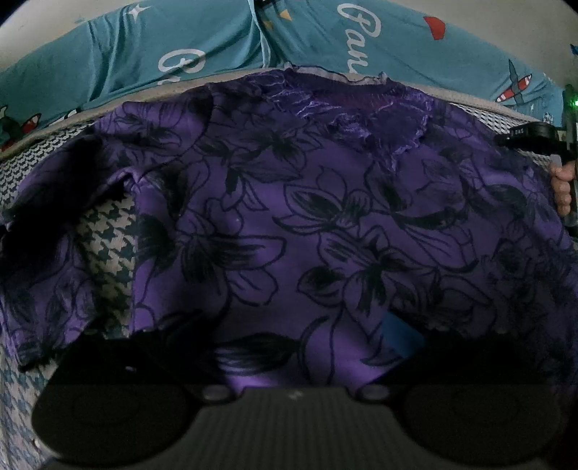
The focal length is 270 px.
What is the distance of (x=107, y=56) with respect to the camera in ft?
0.851

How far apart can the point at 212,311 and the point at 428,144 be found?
0.952ft

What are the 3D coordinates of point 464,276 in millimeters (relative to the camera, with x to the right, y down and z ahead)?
(130, 20, 178)

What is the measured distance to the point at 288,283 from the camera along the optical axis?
0.169 m

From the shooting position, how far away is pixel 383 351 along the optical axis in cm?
14.3

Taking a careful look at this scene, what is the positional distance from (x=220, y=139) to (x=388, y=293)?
20.5cm

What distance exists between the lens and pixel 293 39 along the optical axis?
0.323m

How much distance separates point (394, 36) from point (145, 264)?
507mm

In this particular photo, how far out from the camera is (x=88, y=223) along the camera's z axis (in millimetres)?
192

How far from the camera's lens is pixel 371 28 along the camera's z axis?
328mm

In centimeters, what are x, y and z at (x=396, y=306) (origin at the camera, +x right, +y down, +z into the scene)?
(6.4, 3.6, 16.1)

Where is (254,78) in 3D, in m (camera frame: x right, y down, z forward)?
(-0.055, -0.226, 0.302)

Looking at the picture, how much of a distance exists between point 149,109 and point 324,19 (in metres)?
0.306

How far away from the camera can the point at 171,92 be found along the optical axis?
1.021 ft

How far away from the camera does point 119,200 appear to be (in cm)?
20.9

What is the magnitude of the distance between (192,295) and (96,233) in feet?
0.409

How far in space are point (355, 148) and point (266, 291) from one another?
0.170 m

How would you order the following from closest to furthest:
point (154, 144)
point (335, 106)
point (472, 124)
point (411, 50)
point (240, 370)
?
point (240, 370) < point (154, 144) < point (335, 106) < point (472, 124) < point (411, 50)

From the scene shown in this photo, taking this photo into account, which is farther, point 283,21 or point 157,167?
point 283,21

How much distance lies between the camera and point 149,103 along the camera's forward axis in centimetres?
22.6

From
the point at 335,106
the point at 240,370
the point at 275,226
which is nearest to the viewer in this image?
the point at 240,370

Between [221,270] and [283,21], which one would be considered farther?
[283,21]

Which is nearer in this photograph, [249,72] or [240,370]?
[240,370]
